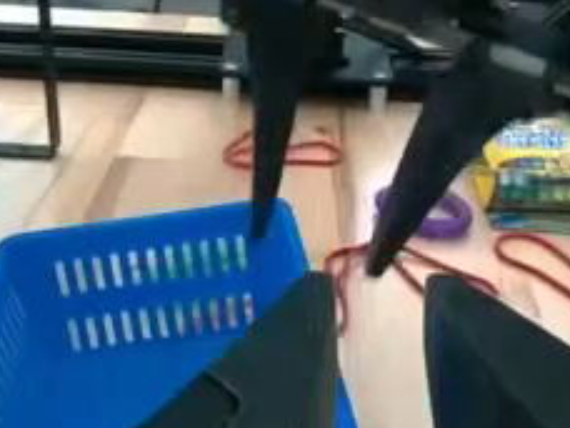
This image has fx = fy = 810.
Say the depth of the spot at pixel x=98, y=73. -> Approx. 60.6 cm
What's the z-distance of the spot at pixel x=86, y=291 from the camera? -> Approx. 32.9 cm
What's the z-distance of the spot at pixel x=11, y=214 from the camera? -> Approx. 43.7 cm
